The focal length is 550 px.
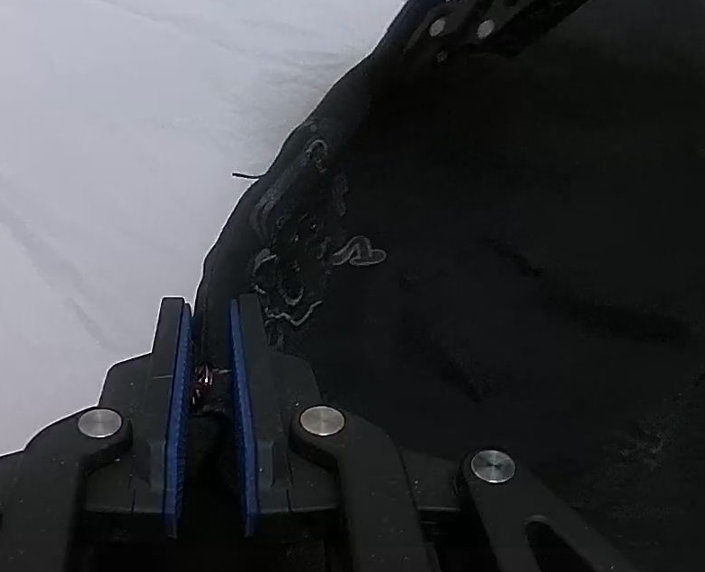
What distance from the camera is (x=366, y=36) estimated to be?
37.1 cm

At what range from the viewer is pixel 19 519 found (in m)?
0.059

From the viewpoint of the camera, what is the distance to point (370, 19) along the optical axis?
380mm

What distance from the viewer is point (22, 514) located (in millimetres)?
59

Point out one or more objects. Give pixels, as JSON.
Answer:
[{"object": "white bed", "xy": [45, 59]}]

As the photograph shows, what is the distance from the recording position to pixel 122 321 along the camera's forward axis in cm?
26.4

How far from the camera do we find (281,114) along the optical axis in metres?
0.332

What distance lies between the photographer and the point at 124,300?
10.58 inches
